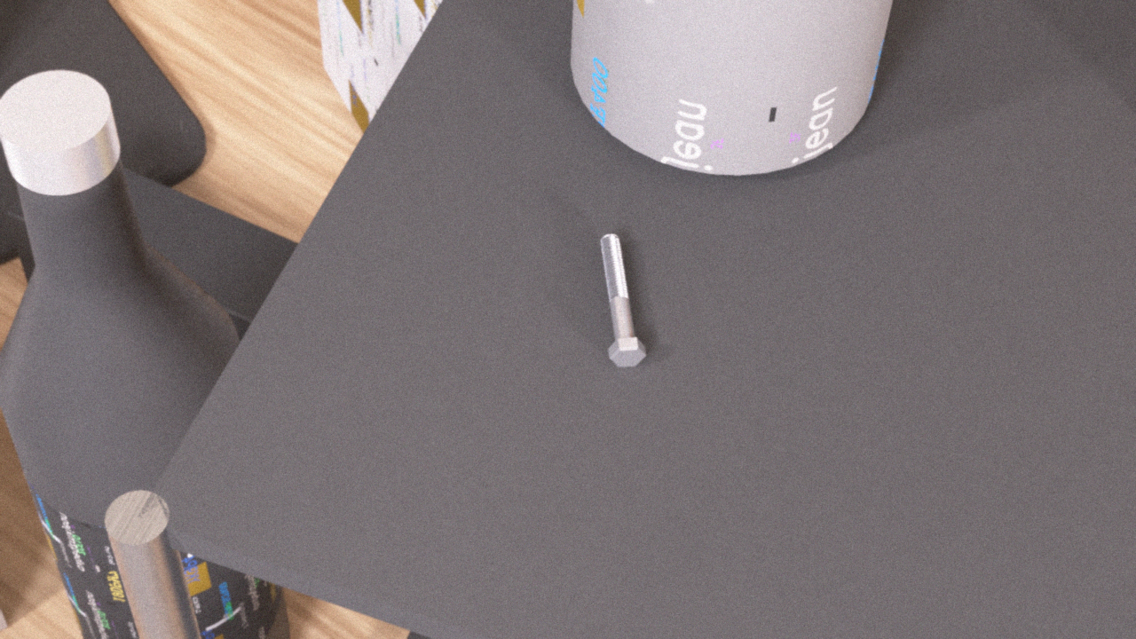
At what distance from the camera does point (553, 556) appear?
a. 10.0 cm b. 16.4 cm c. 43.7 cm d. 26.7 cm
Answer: c. 43.7 cm
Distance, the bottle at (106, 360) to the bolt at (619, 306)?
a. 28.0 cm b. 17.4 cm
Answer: b. 17.4 cm
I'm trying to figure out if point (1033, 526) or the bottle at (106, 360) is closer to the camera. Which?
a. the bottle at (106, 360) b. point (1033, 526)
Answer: b. point (1033, 526)
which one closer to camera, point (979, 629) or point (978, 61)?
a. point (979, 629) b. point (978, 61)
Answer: a. point (979, 629)
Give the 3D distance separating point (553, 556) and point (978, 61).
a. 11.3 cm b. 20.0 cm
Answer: b. 20.0 cm
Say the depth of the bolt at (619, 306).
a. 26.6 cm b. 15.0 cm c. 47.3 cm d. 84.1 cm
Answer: c. 47.3 cm
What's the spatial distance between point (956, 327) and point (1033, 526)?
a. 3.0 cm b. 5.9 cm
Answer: b. 5.9 cm
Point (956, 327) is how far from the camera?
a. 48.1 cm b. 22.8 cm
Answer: a. 48.1 cm
